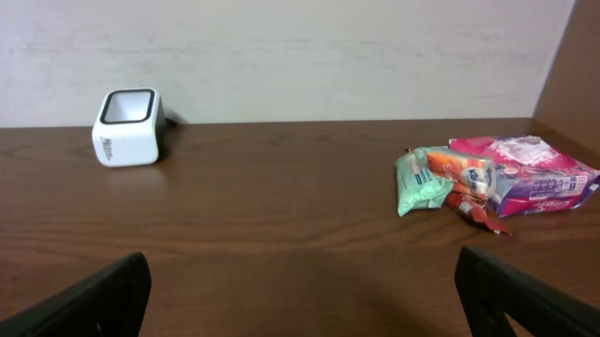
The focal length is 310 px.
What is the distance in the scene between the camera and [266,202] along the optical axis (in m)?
0.39

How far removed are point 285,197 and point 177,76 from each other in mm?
319

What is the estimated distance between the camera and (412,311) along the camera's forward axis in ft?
0.87

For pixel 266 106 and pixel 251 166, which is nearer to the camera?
pixel 251 166

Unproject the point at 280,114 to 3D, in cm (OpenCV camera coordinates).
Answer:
(-3.3, -10.4, 60.3)

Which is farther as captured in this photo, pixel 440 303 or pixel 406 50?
pixel 406 50

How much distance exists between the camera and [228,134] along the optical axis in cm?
56.9

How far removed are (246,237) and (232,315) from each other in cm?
9.4

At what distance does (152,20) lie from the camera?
493mm

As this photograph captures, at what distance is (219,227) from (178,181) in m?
0.12

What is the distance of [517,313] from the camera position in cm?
7.0

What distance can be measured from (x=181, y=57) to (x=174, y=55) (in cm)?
1.1

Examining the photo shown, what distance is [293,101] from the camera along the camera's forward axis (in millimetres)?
591

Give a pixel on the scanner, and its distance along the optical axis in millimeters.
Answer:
(127, 126), 431 millimeters

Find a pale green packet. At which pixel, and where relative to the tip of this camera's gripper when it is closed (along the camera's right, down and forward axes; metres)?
(421, 178), offset (0.155, -0.021, 0.284)

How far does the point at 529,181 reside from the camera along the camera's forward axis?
34.9 centimetres

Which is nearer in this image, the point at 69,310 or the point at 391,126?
the point at 69,310

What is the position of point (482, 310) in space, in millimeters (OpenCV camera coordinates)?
(51, 40, 83)

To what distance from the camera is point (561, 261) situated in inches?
12.29
